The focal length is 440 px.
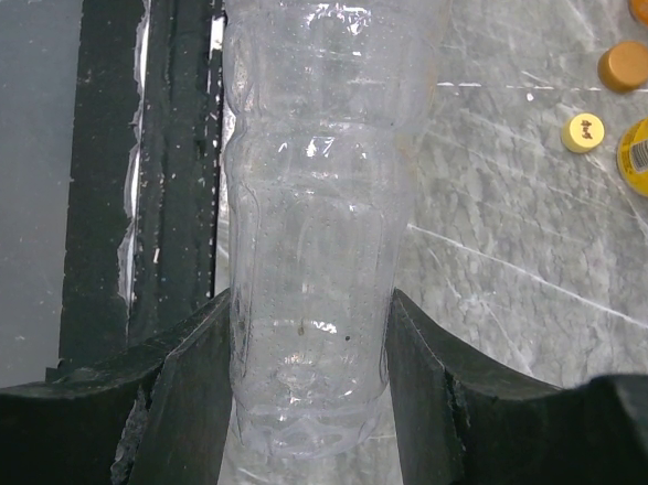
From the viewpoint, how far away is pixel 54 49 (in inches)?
14.08

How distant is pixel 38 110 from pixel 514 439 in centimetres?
41.6

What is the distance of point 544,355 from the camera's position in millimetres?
338

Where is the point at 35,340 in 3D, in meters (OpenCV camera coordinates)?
(-0.222, 0.075, 0.332)

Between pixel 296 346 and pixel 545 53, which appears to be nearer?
pixel 296 346

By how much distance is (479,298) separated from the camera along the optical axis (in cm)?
34.2

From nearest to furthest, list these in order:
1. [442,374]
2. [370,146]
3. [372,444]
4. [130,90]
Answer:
1. [442,374]
2. [370,146]
3. [372,444]
4. [130,90]

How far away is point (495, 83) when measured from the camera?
0.36m

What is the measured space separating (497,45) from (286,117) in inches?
12.62

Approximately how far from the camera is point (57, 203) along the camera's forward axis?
34.4 centimetres

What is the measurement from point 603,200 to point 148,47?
1.295ft

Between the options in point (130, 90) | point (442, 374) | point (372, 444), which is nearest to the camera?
point (442, 374)

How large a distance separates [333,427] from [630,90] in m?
0.39

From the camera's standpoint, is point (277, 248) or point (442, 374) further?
point (277, 248)

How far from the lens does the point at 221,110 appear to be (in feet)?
1.17

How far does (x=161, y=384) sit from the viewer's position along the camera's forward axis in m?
0.08

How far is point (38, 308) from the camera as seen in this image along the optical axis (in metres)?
0.34

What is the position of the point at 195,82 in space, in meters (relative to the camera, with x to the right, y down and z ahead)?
(-0.105, -0.132, 0.358)

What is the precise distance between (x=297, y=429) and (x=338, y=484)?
239 millimetres

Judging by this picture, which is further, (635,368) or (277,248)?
(635,368)

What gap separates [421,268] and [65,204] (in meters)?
0.29

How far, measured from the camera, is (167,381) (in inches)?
3.24

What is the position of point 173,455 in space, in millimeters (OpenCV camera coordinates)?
(-30, 42, 85)
